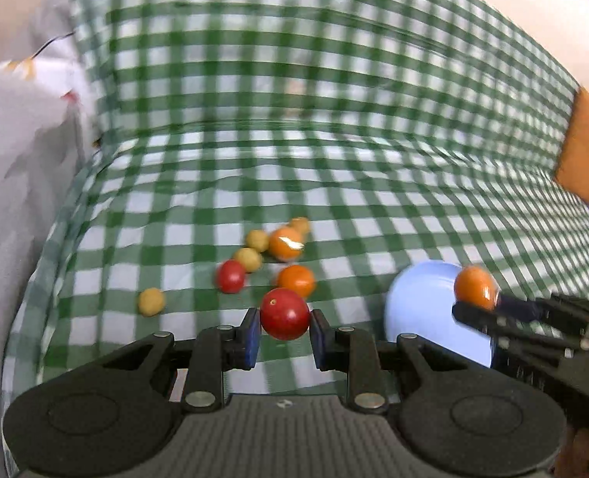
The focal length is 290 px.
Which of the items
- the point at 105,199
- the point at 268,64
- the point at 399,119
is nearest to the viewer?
the point at 105,199

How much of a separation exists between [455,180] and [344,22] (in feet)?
1.244

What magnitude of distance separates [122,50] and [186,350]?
0.499 meters

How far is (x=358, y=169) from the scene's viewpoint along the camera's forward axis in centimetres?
48.0

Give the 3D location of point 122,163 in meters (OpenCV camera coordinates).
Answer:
(-0.279, -0.126, 0.398)

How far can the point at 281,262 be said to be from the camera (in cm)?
33.3

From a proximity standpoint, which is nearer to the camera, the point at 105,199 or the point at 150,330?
the point at 150,330

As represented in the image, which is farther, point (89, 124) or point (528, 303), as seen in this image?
point (89, 124)

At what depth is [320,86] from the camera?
1.595 feet

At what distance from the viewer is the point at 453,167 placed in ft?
1.742

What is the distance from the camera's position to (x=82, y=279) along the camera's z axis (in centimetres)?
25.2

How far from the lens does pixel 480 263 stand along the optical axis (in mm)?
391

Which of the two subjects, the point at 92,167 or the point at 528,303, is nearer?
the point at 528,303

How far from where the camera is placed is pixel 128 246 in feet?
0.959

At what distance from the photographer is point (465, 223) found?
440mm

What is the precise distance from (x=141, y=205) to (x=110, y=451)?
35.5 centimetres

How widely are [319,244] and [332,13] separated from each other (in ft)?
1.352

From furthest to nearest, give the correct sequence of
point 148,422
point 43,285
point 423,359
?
1. point 43,285
2. point 423,359
3. point 148,422

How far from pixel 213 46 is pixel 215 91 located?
8.4cm

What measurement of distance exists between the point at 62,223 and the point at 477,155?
34.73 inches

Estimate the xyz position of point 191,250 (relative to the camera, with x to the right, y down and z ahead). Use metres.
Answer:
(-0.117, 0.013, 0.313)

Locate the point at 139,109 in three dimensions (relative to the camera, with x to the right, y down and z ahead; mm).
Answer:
(-270, -231, 417)

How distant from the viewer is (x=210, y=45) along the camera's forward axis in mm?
387
